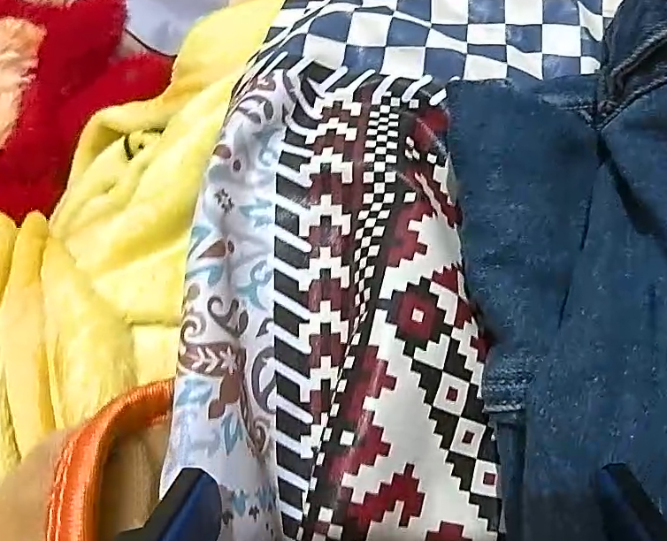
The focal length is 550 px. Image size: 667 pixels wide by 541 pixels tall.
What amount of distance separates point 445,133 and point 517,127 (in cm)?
2.9

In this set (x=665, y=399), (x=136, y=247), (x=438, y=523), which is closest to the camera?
(x=665, y=399)

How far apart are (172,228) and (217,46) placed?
12.4 cm

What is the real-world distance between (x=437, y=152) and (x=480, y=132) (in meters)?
0.022

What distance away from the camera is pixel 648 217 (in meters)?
0.128

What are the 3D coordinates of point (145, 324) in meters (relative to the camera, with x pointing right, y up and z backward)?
(-0.056, -0.015, -0.153)

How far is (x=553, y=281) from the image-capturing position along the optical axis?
13.5cm

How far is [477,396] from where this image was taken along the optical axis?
0.143m

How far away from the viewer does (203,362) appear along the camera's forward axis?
0.445 ft

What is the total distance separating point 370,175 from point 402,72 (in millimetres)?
47

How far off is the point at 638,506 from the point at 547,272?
0.069m

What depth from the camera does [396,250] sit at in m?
0.152

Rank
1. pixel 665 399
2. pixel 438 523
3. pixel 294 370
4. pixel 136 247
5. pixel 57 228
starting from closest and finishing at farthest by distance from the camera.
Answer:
1. pixel 665 399
2. pixel 438 523
3. pixel 294 370
4. pixel 136 247
5. pixel 57 228

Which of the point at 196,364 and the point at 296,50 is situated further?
the point at 296,50

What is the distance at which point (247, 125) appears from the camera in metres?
0.172

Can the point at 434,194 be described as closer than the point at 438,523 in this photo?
No

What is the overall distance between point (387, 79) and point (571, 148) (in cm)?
6.9

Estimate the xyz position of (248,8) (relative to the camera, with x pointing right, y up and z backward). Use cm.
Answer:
(-4.8, 13.8, -26.1)

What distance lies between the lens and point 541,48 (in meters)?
0.184

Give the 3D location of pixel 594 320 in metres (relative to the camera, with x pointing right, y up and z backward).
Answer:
(0.063, -0.011, -0.121)

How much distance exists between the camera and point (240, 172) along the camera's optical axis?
6.53 inches

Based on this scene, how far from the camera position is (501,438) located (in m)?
0.134

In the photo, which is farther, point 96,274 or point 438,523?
point 96,274
